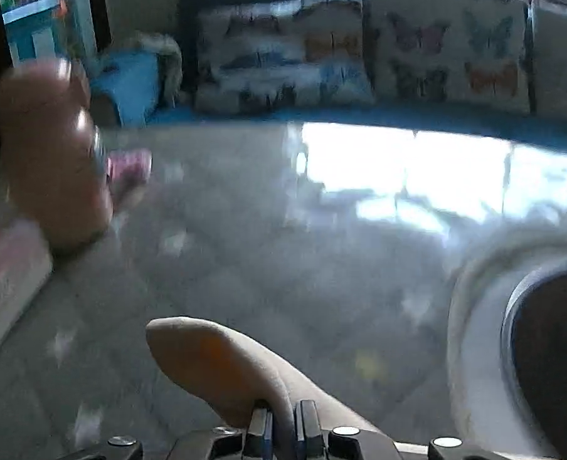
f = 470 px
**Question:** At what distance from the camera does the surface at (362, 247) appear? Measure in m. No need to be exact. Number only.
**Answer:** 0.36

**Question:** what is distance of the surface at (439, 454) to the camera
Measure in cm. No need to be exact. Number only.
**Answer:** 8

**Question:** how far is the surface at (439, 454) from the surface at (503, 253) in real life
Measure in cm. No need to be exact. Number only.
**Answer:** 30

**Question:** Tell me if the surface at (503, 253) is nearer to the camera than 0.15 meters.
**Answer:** no

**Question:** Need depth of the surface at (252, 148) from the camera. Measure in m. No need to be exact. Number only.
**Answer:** 0.50

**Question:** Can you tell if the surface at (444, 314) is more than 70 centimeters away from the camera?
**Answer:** no

